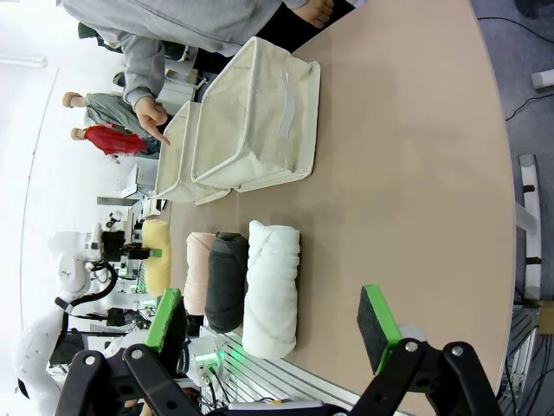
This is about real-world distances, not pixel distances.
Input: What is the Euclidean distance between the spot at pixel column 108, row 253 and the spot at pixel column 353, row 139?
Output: Around 0.716 m
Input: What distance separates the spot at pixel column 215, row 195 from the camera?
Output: Around 0.817 m
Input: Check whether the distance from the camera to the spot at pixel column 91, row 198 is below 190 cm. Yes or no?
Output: No
